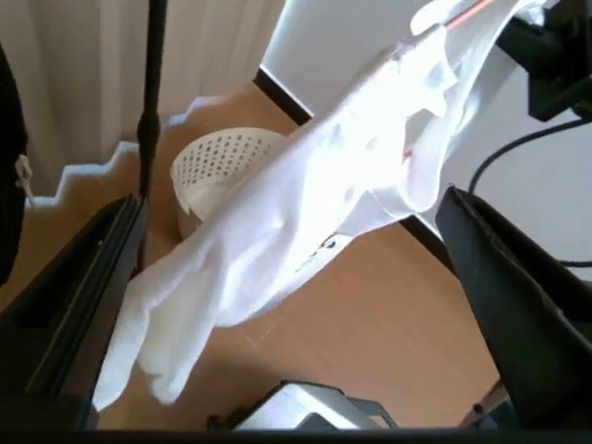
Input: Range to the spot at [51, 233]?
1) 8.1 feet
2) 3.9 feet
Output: 2
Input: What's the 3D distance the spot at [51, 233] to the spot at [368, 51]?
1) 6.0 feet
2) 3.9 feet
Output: 2
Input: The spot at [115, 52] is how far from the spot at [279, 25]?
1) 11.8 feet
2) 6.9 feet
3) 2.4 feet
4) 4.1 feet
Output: 3
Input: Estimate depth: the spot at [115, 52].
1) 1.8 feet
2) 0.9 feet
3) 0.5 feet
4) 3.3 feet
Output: 4
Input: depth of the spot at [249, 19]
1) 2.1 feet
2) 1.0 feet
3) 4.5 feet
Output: 3
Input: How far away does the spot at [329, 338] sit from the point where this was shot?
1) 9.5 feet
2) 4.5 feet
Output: 2
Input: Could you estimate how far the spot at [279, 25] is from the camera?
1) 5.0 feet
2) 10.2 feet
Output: 1
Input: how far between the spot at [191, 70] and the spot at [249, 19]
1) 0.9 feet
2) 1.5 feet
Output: 1
